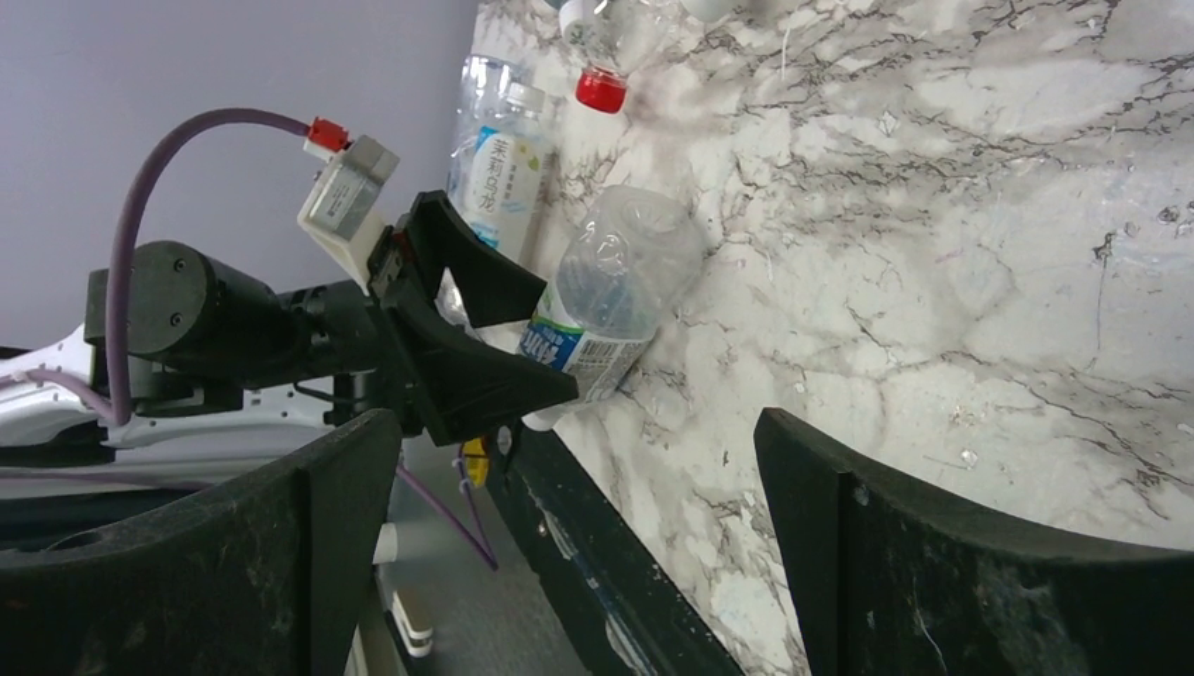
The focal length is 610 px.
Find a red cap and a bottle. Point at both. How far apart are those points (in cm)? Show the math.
Red cap: pixel (599, 85), depth: about 39.1 cm
Bottle: pixel (628, 268), depth: about 34.3 cm
Difference in the image plane: about 12.5 cm
Depth difference = 39.1 - 34.3 = 4.8 cm
Distance = sqrt(difference in the image plane^2 + depth difference^2) = sqrt(12.5^2 + 4.8^2) = 13.4 cm
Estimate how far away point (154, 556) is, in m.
0.067
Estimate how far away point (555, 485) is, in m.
0.507
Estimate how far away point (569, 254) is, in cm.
36.2
